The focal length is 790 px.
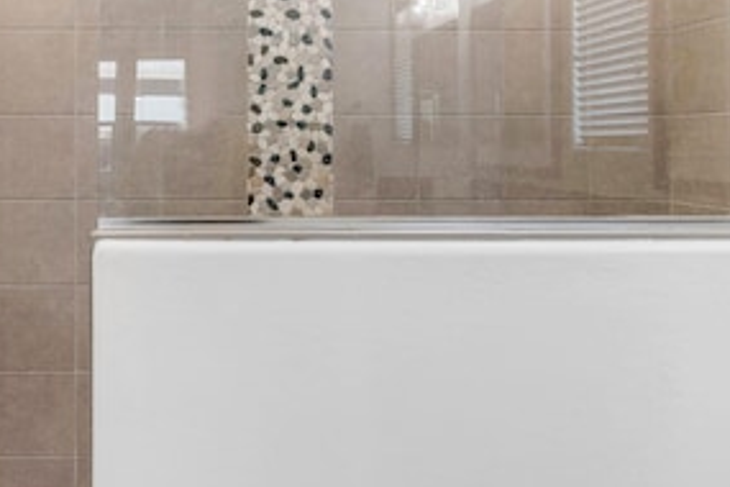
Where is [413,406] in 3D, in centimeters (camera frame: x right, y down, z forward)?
(7, 27, 142)

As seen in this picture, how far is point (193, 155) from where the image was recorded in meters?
1.45

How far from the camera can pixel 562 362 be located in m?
1.47

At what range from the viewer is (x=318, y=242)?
54.4 inches

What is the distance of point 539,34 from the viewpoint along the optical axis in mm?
1579

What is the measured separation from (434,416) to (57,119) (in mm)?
1815

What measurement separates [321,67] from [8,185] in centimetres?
161

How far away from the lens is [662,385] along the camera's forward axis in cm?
151

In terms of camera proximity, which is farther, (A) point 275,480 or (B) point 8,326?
(B) point 8,326

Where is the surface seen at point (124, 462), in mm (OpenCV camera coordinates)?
(-406, 362, 1326)

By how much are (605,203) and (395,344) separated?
0.51 metres

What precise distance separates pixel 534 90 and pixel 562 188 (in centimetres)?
19

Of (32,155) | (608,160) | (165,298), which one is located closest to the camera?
(165,298)

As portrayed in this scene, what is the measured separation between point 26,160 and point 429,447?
1845 mm

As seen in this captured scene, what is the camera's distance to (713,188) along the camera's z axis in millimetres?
1640

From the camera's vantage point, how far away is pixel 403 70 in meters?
1.52

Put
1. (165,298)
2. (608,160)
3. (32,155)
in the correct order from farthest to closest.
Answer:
1. (32,155)
2. (608,160)
3. (165,298)

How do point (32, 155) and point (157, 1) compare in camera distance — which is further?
point (32, 155)

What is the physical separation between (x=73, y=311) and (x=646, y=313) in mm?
1942

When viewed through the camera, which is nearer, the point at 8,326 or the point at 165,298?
the point at 165,298

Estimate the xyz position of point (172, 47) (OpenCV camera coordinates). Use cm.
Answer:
(-37, -37, 144)

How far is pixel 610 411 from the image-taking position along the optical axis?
1.50 metres

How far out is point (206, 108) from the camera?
1.45m
